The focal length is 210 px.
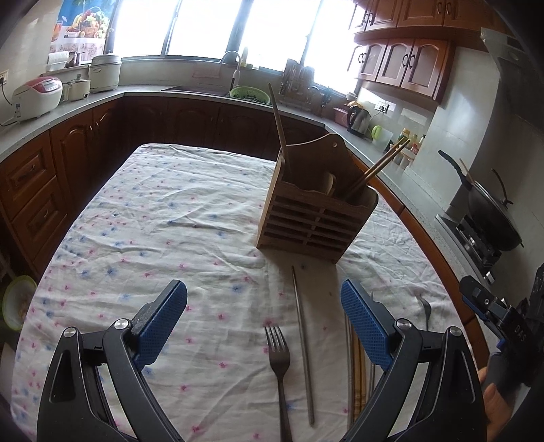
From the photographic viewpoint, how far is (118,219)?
0.282 meters

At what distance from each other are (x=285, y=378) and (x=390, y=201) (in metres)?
0.733

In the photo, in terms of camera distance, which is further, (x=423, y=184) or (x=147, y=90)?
(x=147, y=90)

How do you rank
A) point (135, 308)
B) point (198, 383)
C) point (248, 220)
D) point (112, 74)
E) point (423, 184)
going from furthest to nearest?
1. point (112, 74)
2. point (423, 184)
3. point (248, 220)
4. point (135, 308)
5. point (198, 383)

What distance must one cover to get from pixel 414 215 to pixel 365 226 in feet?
0.909

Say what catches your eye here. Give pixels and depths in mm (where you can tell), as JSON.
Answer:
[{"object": "wooden utensil holder", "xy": [315, 218], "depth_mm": 283}, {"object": "kettle", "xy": [359, 119], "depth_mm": 1312}, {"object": "green bin", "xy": [17, 303]}, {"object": "flowered tablecloth", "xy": [163, 218], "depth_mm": 313}, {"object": "wok", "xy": [490, 218]}, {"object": "grey counter", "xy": [85, 102]}]

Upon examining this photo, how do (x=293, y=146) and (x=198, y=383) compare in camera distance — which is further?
(x=293, y=146)

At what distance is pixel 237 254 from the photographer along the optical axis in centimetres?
29.8

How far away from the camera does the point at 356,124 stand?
133.3 cm

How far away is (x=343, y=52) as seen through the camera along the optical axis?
1431 mm

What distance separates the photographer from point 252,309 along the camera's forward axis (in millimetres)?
237

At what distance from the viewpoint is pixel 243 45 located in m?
1.415

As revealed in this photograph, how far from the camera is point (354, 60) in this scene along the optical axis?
4.310ft

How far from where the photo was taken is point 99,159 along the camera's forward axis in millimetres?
972

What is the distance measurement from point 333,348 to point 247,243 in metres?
0.197

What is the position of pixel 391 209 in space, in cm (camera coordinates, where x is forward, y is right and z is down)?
(58.6, 41.8, -4.3)

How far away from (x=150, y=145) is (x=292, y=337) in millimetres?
559

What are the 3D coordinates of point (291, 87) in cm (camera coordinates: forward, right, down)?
(143.1, 24.4, -109.5)
